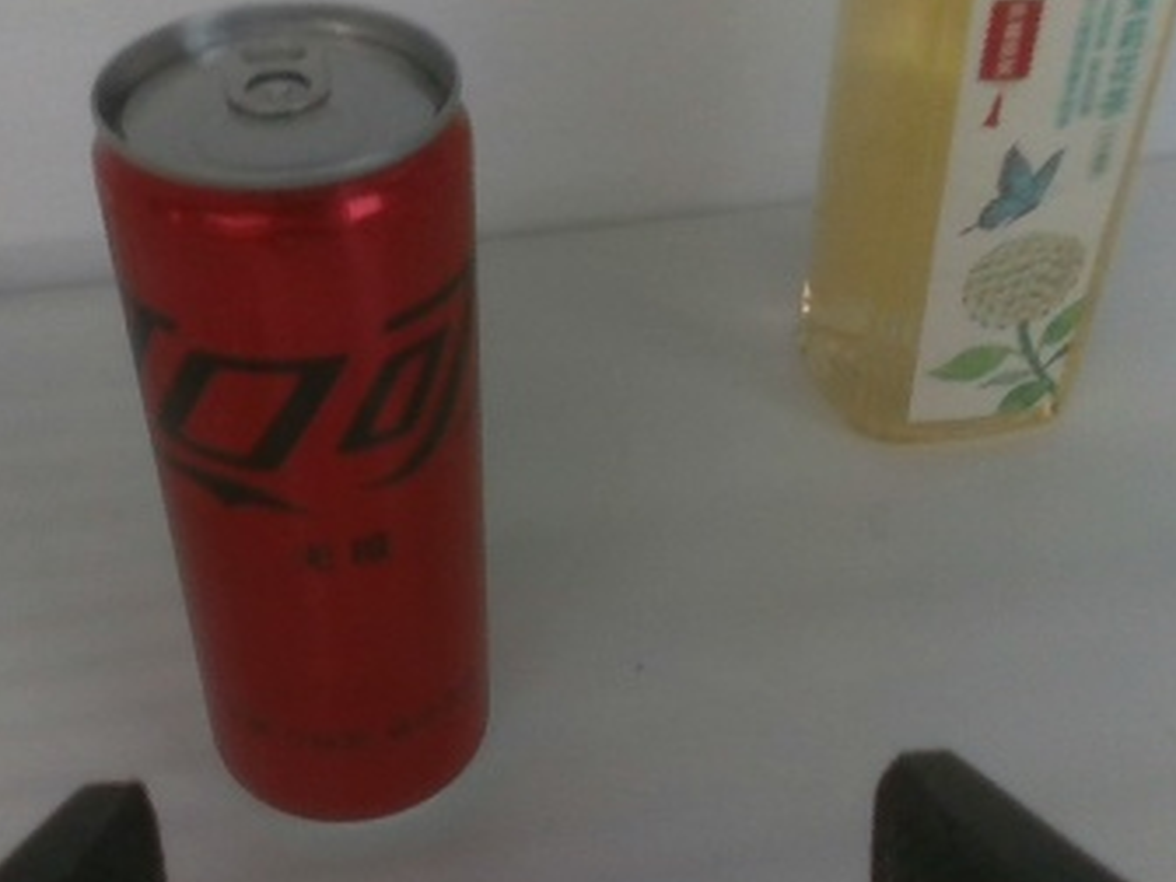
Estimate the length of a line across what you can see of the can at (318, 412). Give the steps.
Actual size ~ 5.1 cm
Opposite edges: (149, 422), (477, 403)
Size in the image = sqrt((477 - 149)**2 + (422 - 403)**2) = 329 px
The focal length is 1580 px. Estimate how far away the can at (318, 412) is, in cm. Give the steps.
Distance = focal length * actual size / size in the image = 1580 * 5.1 / 329 = 24.5 cm
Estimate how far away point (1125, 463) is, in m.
0.38
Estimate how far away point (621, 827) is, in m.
0.30
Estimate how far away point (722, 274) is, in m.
0.45
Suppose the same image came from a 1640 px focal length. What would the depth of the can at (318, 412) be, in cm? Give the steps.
Distance = focal length * actual size / size in the image = 1640 * 5.1 / 329 = 25.4 cm
